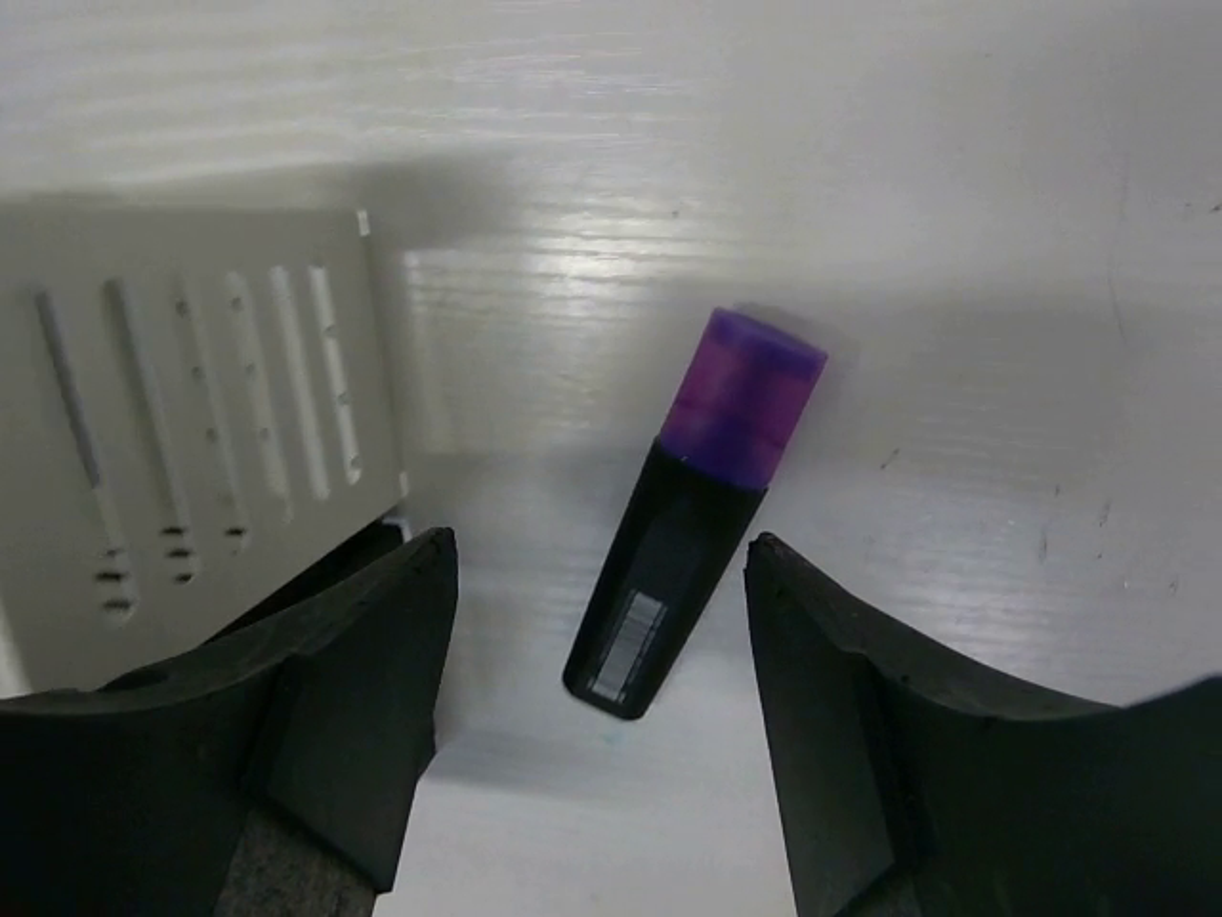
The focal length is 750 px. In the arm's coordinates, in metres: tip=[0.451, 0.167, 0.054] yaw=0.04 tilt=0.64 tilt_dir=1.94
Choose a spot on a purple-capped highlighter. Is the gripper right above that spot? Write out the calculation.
Purple-capped highlighter: at (692, 518)
Spot straight below the gripper: (627, 510)
Error right in the picture ~ 0.015 m
Error up in the picture ~ -0.001 m
Picture right, in the arm's axes = (cos(yaw), sin(yaw)) = (cos(0.04), sin(0.04)) = (0.999, 0.040)
Picture up, in the arm's axes = (-sin(yaw), cos(yaw)) = (-0.040, 0.999)
Move = error right * picture right + error up * picture up = 0.015 * (0.999, 0.040) + (-0.001) * (-0.040, 0.999) = (0.015, 0.000) m
New position = tip + move = (0.451, 0.167) + (0.015, 0.000) = (0.466, 0.167) m
Length of the move = sqrt(0.015**2 + 0.000**2) = 0.015 m
Lined up (within 0.02 m)? 0.015 < 0.02, so yes
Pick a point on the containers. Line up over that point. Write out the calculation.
Containers: at (212, 423)
Spot straight below the gripper: (627, 510)
Error right in the picture ~ -0.064 m
Error up in the picture ~ 0.028 m
Picture right, in the arm's axes = (cos(yaw), sin(yaw)) = (cos(0.04), sin(0.04)) = (0.999, 0.040)
Picture up, in the arm's axes = (-sin(yaw), cos(yaw)) = (-0.040, 0.999)
Move = error right * picture right + error up * picture up = -0.064 * (0.999, 0.040) + 0.028 * (-0.040, 0.999) = (-0.065, 0.025) m
New position = tip + move = (0.451, 0.167) + (-0.065, 0.025) = (0.386, 0.192) m
Length of the move = sqrt((-0.065)**2 + 0.025**2) = 0.070 m
Lined up already (within 0.02 m)? 0.070 >= 0.02, so no
